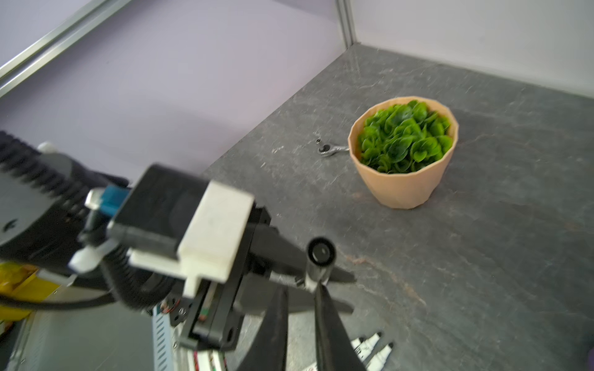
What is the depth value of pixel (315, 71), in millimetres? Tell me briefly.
The estimated depth of pixel (315, 71) from the camera is 716 millimetres.
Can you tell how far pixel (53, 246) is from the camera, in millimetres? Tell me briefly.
The distance from the camera to pixel (53, 246) is 117 millimetres.
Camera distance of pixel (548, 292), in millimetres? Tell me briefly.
Pixel (548, 292) is at a depth of 240 millimetres.
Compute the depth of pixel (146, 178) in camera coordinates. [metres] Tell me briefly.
The depth of pixel (146, 178) is 0.086 metres.
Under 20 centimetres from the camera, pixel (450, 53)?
No.
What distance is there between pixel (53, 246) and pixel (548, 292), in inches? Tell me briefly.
The direct distance between pixel (53, 246) and pixel (548, 292) works out to 17.7 inches.
